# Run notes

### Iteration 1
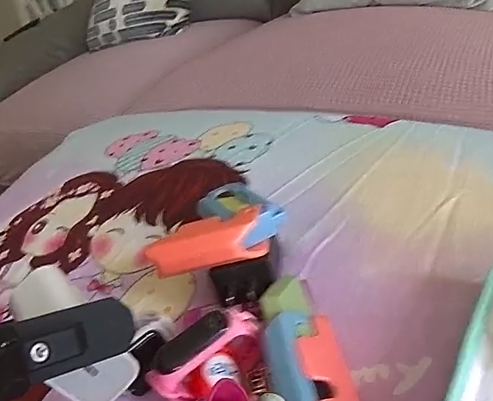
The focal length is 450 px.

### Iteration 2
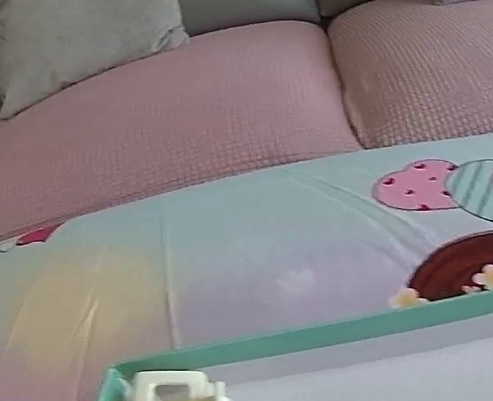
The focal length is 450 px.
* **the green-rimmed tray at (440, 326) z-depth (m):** 0.179
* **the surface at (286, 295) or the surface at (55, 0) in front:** surface at (286, 295)
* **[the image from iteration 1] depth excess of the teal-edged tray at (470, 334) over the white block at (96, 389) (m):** 0.029
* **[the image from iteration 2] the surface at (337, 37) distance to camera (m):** 0.721
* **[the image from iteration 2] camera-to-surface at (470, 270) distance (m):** 0.215
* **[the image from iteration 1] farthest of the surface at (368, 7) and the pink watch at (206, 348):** surface at (368, 7)
